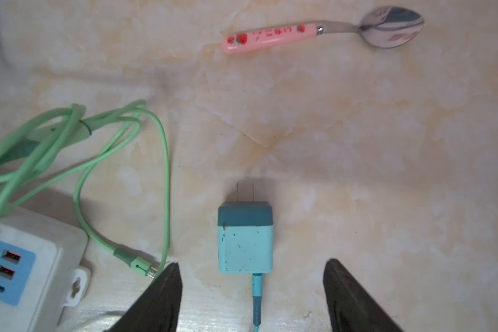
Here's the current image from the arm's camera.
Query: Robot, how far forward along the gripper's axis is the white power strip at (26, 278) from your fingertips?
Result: about 3.2 cm
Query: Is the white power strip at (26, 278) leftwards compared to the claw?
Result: yep
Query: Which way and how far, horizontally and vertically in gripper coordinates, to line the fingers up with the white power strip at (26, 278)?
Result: left by 15.4 cm; down by 5.1 cm
